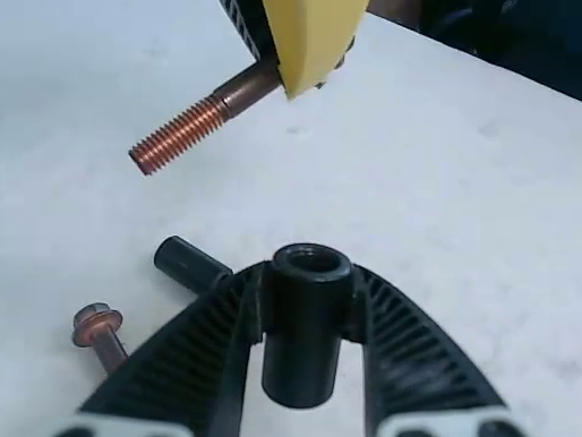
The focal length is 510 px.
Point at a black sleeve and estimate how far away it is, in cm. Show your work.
Position in the image: (304, 340)
Opposite edges: (281, 404), (318, 244)
Apparent span = √((318 − 281)² + (404 − 244)²) = 164 px
Physical span ≈ 4.4 cm
Depth = focal length × physical span / apparent span = 510 × 4.4 / 164 = 13.7 cm
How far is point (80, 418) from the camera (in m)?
0.078
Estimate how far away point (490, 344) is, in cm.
23.5
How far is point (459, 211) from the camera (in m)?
0.297
